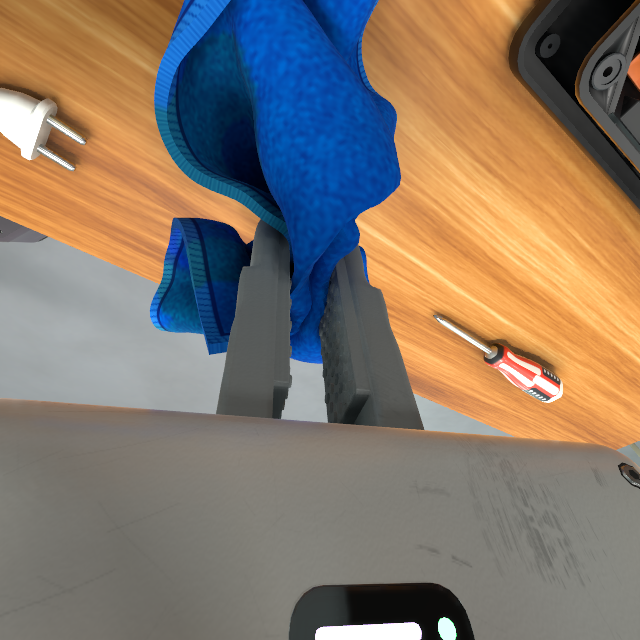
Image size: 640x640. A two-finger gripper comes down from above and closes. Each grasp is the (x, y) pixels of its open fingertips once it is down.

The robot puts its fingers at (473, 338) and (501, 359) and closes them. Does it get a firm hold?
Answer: No

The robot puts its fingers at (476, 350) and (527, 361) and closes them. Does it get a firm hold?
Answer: No

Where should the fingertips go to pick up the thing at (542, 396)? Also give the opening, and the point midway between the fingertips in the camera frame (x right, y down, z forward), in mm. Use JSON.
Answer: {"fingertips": [[476, 365], [515, 337]], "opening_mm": 48, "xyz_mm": [175, 32, 350]}

